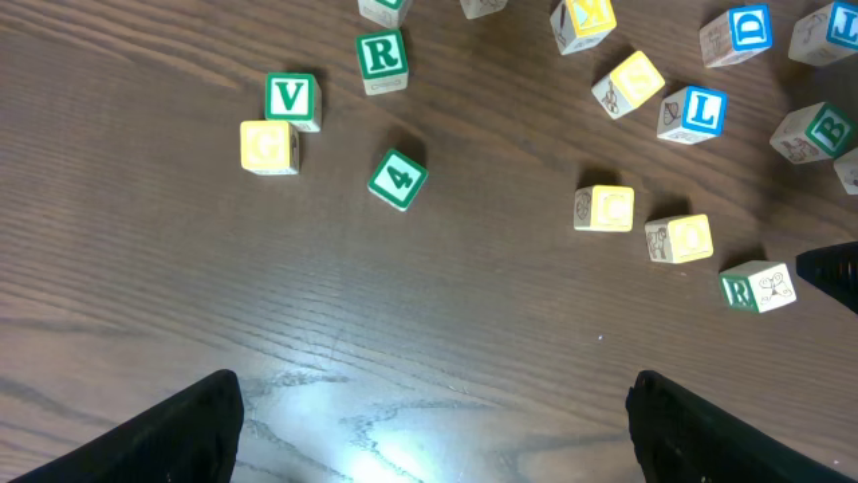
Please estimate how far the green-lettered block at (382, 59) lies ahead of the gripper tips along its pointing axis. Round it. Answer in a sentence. Moving straight along its axis, the tool tip reaches the level of the green-lettered block at (382, 59) after 9 in.
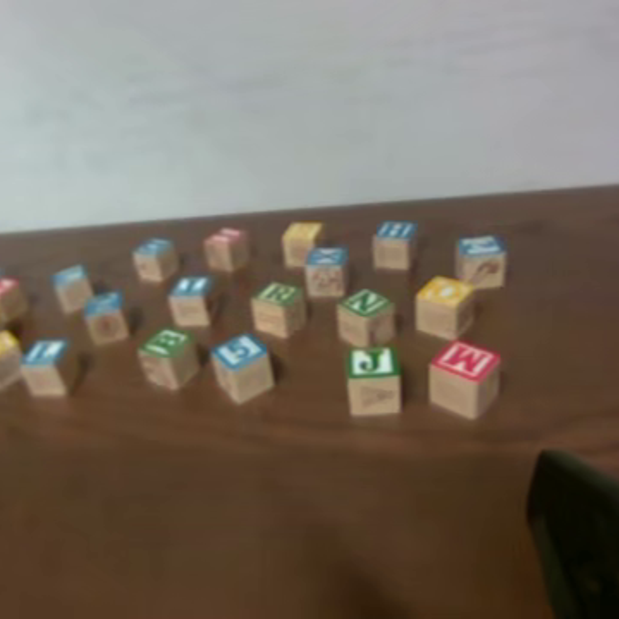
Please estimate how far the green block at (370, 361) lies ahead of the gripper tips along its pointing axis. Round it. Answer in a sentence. Moving straight along its axis, the tool tip reaches the level of the green block at (370, 361) after 9 in.
